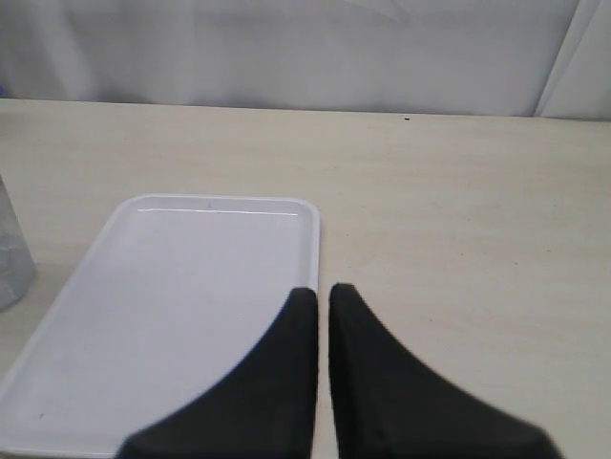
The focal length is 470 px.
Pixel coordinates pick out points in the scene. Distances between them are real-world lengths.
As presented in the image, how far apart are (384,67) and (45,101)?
487 mm

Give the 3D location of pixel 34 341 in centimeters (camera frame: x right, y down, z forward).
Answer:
(-18.4, 8.9, 32.4)

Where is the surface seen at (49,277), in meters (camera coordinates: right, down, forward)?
(-0.209, 0.055, 0.389)

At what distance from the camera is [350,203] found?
0.48m

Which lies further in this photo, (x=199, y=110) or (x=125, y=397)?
(x=199, y=110)

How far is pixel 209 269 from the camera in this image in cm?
40.0

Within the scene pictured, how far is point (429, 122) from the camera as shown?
0.65m

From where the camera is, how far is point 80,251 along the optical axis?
417 millimetres

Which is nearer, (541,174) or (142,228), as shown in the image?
(142,228)

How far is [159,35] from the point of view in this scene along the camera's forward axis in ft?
2.17

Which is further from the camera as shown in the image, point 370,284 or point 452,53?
point 452,53

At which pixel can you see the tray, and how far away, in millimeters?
(172, 305), 366 millimeters

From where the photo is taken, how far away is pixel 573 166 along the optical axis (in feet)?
1.80

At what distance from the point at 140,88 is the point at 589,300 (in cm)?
63.5

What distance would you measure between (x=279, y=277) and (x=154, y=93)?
1.476 feet

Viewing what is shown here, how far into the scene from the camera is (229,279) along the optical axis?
390 millimetres

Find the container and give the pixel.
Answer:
(10, 262)

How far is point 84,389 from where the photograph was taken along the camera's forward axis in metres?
0.31

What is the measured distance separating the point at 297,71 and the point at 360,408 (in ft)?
2.11
